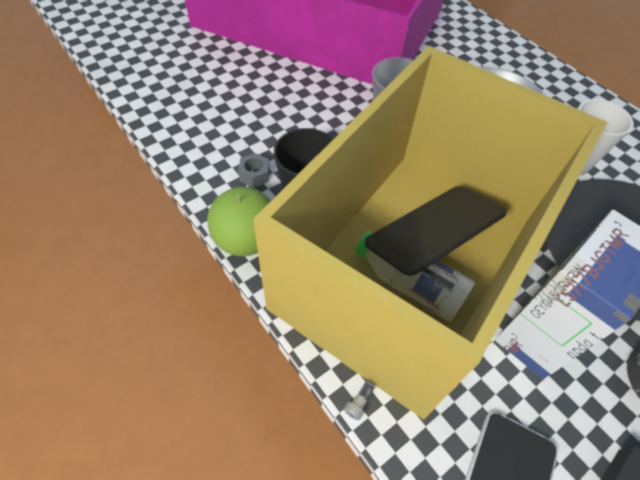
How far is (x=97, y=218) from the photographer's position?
1.360 metres

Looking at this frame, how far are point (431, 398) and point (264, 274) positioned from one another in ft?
0.621

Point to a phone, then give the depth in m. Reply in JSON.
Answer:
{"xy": [434, 229], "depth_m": 0.505}

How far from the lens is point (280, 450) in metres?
1.030

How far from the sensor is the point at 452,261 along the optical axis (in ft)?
1.819

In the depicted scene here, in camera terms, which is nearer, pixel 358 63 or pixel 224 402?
pixel 358 63

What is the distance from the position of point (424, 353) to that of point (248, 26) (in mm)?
623

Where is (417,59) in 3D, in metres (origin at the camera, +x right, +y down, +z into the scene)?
(0.105, -0.195, 0.498)

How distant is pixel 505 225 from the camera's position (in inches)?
23.12

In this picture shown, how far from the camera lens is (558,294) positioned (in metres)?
0.393

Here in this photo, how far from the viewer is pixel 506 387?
0.476 meters

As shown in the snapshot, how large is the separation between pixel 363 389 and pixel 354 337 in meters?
0.073

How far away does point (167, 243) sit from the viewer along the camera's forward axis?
1.321m

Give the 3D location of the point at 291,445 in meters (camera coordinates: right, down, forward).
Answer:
(-0.064, 0.462, 1.037)

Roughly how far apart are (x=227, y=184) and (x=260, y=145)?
83 millimetres

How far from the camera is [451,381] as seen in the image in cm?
35.9

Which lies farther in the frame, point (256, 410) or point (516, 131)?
point (256, 410)

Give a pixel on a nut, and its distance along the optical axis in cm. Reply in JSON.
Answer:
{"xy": [254, 164], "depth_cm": 62.2}
